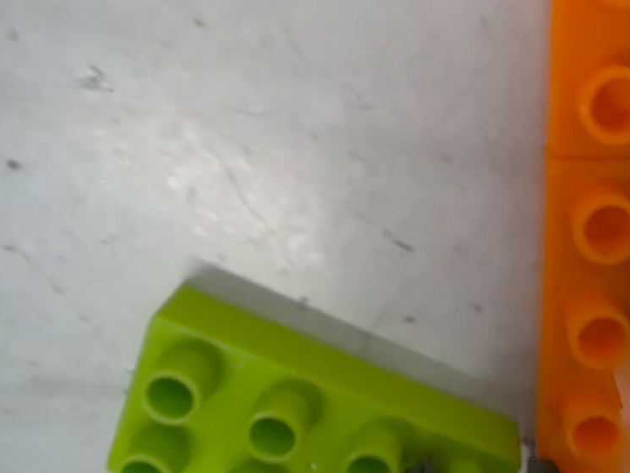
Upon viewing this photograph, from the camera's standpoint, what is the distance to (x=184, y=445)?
0.11 meters

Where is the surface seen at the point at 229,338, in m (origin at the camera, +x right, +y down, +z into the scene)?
(-0.012, 0.014, 0.100)

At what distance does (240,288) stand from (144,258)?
16 mm

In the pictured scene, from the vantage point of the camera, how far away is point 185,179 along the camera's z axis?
0.10m

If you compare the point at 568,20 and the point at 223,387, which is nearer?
the point at 568,20

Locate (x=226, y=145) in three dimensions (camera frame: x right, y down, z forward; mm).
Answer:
(-13, -13, 96)

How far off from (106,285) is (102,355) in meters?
0.01

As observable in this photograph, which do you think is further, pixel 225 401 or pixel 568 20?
pixel 225 401

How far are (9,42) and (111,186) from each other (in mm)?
23

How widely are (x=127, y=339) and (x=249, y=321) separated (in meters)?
0.02

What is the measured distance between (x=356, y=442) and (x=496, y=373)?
2.6 centimetres

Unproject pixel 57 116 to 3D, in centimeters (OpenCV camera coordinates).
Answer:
(-3.7, -1.8, 10.1)

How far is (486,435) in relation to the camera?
0.317ft

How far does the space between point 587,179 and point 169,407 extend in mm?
71

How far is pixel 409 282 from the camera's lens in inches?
3.81

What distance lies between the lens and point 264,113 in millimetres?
92

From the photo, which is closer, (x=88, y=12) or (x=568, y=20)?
(x=568, y=20)

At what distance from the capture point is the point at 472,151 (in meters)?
0.09

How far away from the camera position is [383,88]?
0.281 ft

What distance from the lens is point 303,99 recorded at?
0.09m

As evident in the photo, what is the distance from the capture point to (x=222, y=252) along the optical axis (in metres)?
0.10
